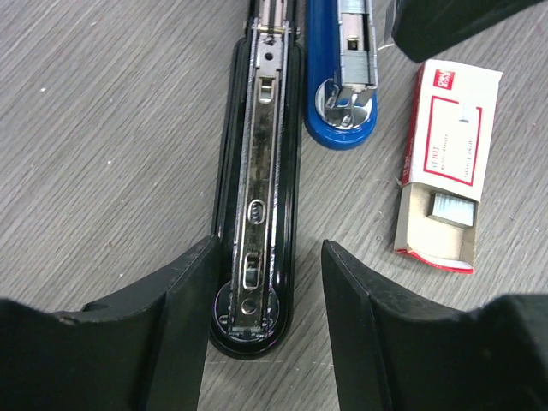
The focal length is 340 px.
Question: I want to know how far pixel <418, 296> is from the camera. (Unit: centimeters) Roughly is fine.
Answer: Close to 8 centimeters.

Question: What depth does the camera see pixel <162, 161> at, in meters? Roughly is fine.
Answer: It's roughly 0.17 meters from the lens.

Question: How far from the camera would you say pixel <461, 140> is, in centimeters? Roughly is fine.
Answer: 16 centimeters or so.

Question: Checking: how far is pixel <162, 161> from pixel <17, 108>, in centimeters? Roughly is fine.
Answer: About 8 centimeters apart.

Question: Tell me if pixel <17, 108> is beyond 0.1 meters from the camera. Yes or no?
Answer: Yes

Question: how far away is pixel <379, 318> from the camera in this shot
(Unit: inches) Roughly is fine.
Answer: Approximately 3 inches.

